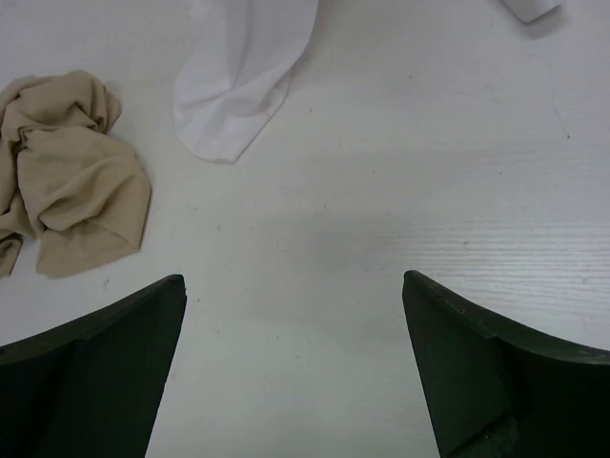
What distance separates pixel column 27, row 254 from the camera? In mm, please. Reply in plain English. The range from the camera to pixel column 27, row 254 is 407mm.
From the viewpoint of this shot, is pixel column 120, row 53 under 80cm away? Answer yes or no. yes
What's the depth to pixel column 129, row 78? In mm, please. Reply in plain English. Seen from the camera, pixel column 129, row 78 lies at a depth of 443mm.
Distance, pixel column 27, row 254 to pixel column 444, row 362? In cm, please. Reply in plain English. The estimated distance from pixel column 444, row 362 to pixel column 27, row 254 is 45.9cm.
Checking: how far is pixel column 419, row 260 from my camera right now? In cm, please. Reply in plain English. In this image, the depth of pixel column 419, row 260 is roughly 26.0cm.
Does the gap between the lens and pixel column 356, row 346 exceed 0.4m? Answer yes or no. no
